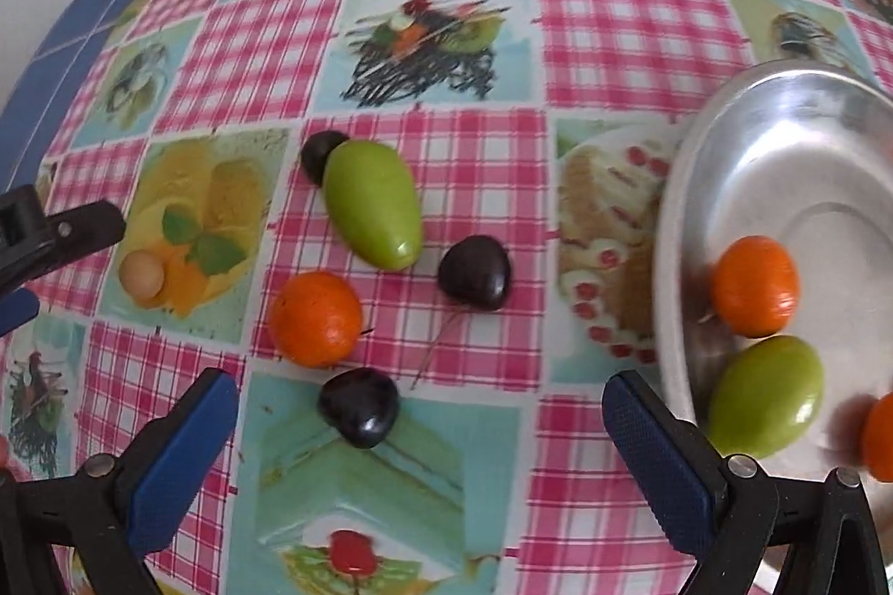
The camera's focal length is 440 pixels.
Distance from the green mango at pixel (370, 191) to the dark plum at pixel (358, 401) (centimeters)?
7.4 cm
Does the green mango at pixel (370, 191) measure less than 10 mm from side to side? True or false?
false
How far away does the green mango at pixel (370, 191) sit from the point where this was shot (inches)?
6.2 in
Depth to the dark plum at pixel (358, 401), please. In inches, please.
5.6 in
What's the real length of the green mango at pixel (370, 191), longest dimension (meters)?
0.052 m
